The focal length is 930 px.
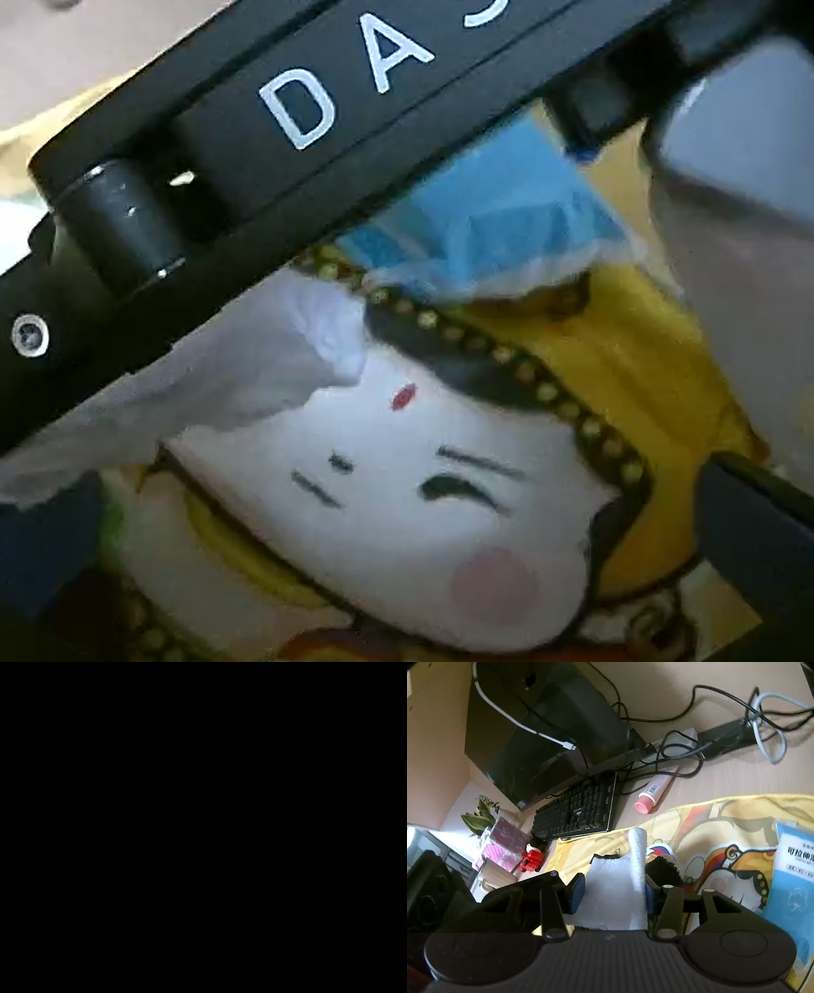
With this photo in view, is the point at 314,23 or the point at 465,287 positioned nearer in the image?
the point at 314,23

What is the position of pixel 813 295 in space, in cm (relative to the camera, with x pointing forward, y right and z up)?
(11.1, 5.2, 0.4)

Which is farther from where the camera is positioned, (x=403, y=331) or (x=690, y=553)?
(x=403, y=331)

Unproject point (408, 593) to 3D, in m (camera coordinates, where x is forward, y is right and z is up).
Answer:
(0.224, 0.001, -0.065)

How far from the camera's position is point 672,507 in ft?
0.808

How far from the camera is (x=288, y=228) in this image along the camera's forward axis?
0.260ft

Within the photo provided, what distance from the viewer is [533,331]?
27.8 cm

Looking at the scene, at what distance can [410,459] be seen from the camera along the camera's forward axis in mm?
249

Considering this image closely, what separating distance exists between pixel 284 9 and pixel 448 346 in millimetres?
203

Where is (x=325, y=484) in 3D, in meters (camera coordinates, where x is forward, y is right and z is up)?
(0.241, -0.021, -0.040)

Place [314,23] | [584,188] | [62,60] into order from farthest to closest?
1. [62,60]
2. [584,188]
3. [314,23]

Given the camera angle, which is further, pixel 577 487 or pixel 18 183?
pixel 18 183

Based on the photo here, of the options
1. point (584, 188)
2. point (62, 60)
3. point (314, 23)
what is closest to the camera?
point (314, 23)

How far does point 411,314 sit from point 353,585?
8.7cm

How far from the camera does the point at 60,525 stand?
121 millimetres

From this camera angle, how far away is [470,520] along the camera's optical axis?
239mm

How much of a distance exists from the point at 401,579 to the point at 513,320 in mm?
90

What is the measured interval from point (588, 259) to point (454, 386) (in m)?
0.053

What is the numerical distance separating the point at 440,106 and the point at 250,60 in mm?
17

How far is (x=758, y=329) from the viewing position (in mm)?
114

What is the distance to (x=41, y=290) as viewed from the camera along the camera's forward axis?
9.1 cm

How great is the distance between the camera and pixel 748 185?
0.107m

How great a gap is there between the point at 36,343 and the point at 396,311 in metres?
0.189
